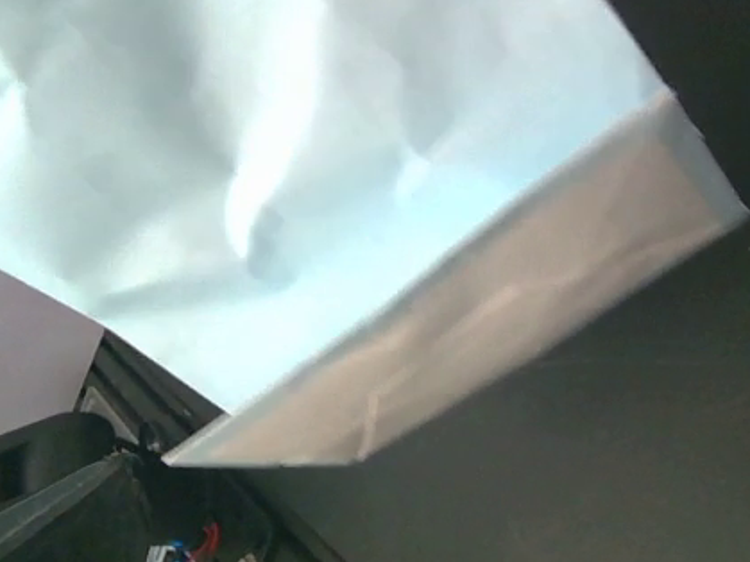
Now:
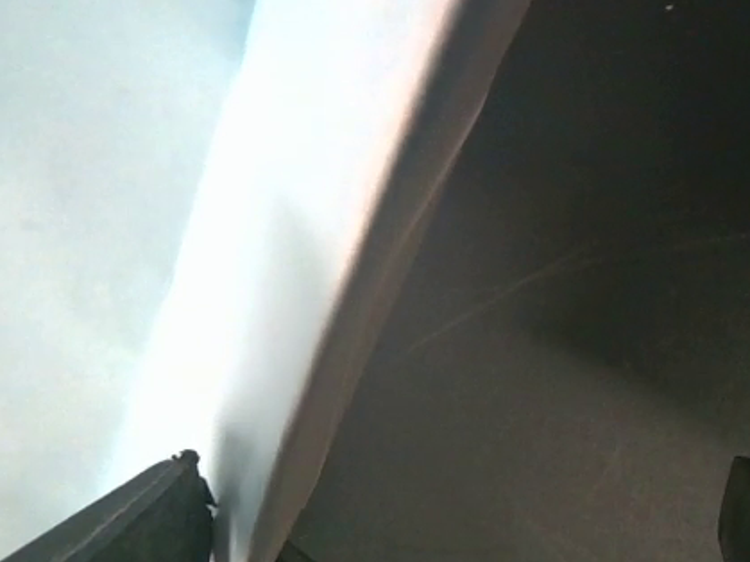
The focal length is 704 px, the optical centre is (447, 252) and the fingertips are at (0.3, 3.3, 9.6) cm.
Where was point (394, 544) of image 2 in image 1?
[405, 544]
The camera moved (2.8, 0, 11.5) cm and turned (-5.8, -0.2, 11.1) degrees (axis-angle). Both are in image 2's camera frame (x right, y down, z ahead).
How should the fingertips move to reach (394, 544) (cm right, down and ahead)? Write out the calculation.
Same point in image 1: (405, 544)
Lens distortion: small
With the camera's turn undone = (405, 544) rotated by (5.8, 0.2, -11.1) degrees = (457, 466)
Parallax in y = 466 - 544 = -78 px
Pixels from centre = 466 - 252 = 214 px
Depth = (focal length · move down - pixels from centre · move ahead) / parallax = (704 · 0 - 214 · 11.5) / (-78) = (0 - 2461) / (-78) = -2461 / (-78) = 31.6 cm
Right of the camera = (x - centre x) · depth / focal length = (394 - 447) · 31.6 / 704 = -2.4 cm
Down from the camera = (y - centre y) · depth / focal length = (544 - 252) · 31.6 / 704 = 13.1 cm
From the fingertips = (right, down, depth) - fingertips = (-2.4, 13.1, 31.6) - (0.3, 3.3, 9.6) = (-2.7, 9.8, 22.0) cm
Between the fingers? no
